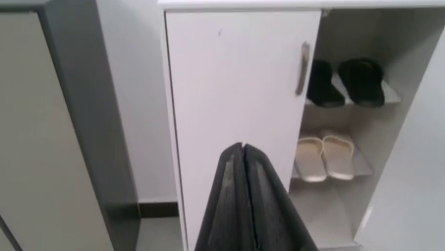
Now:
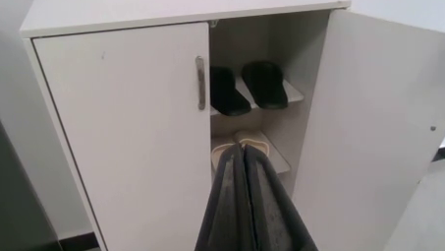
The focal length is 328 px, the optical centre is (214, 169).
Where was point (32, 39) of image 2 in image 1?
[165, 12]
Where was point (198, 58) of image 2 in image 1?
[305, 44]
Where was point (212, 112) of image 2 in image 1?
[307, 101]
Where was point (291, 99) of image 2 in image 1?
[388, 100]
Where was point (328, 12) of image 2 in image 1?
out of view
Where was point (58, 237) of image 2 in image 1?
[138, 201]
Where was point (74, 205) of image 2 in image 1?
[157, 174]
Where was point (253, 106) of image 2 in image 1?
[347, 101]
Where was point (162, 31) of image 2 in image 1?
[277, 15]
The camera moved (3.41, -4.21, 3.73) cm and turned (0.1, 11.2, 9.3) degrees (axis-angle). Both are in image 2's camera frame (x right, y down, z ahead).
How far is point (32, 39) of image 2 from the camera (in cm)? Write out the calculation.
In image 1: (165, 12)
Lens distortion: small
With the camera's turn undone = (165, 12) rotated by (-0.1, -11.2, -9.3) degrees = (70, 19)
Shift in x = 70 - 32 = 38 px
Pixels from centre = 70 - 214 = -144 px
Depth = (focal length * move right - pixels from centre * move ahead) / shift = (328 * 3.41 - (-144) * 3.73) / 38 = (1118.48 - (-537.12)) / 38 = 1655.6 / 38 = 43.6 cm
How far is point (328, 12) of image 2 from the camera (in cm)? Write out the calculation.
In image 1: out of view, so can't triangulate
Depth: about 57.9 cm
